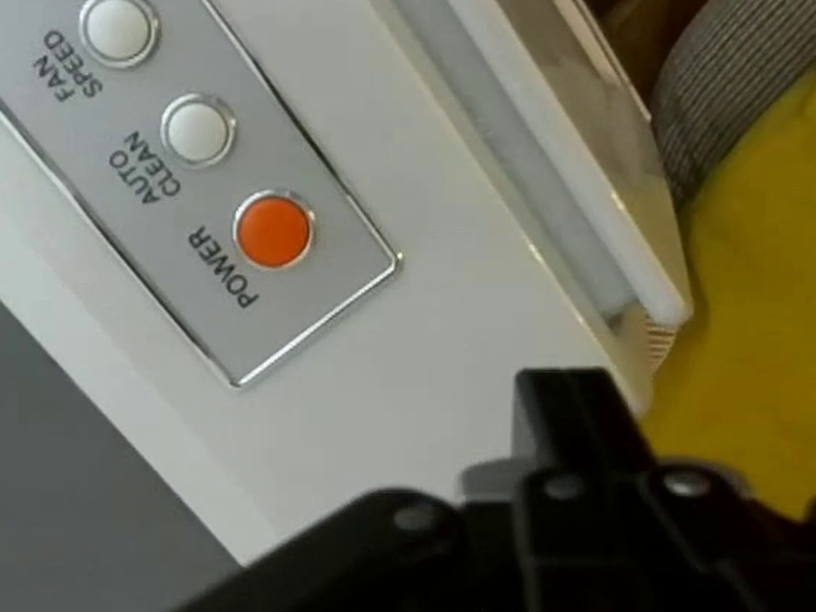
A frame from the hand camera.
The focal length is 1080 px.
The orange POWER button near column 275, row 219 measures 0.016 m across.
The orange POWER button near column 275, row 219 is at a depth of 0.231 m.
